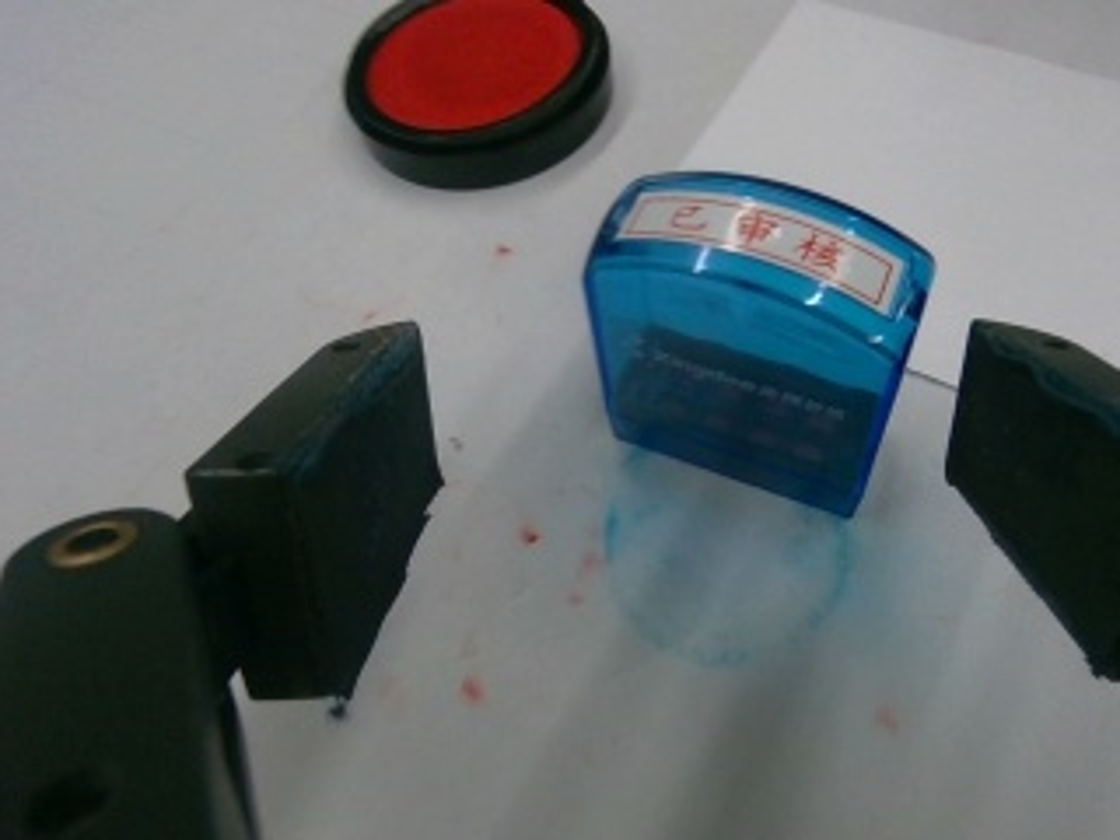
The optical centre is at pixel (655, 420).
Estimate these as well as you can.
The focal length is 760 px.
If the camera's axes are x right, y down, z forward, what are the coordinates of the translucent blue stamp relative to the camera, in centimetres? (1.3, -1.7, 10.0)
